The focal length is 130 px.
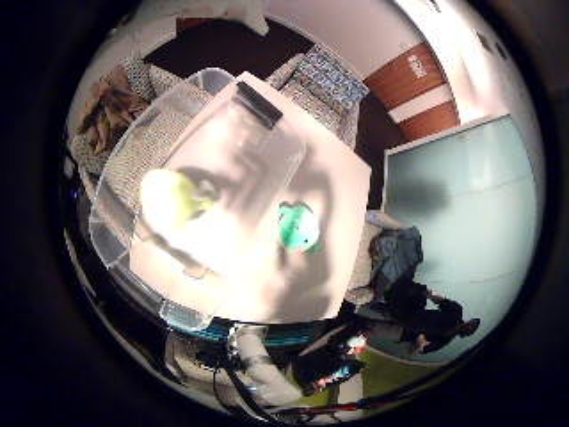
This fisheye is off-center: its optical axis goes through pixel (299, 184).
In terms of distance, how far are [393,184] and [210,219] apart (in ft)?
8.91

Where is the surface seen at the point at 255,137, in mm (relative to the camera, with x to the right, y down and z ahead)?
(-122, -114, 325)

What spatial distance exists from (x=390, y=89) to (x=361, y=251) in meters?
4.18

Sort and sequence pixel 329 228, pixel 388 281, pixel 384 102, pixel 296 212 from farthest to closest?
pixel 384 102
pixel 388 281
pixel 329 228
pixel 296 212

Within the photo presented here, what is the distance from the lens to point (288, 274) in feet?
1.26

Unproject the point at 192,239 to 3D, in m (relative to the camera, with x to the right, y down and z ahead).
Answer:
(-0.208, 0.109, 0.196)

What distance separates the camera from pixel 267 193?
267 millimetres

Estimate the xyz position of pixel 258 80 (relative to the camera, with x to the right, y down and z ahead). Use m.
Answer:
(-0.174, -0.404, 0.438)

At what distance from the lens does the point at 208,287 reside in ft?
0.76

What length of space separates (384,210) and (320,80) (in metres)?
2.23

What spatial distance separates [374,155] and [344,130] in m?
1.62

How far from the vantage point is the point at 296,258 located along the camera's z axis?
0.41 m

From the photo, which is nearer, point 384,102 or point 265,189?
point 265,189

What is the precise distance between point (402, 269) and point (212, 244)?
5.207ft

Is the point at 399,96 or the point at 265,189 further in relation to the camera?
the point at 399,96

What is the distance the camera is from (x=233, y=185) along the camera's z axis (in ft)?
1.06

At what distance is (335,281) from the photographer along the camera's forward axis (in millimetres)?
471

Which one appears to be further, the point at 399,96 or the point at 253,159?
the point at 399,96

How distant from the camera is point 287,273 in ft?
1.25

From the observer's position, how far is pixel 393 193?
2.12 metres

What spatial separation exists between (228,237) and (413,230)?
5.323 feet

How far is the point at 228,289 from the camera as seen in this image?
0.921ft

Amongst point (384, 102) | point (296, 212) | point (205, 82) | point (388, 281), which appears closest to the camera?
point (205, 82)
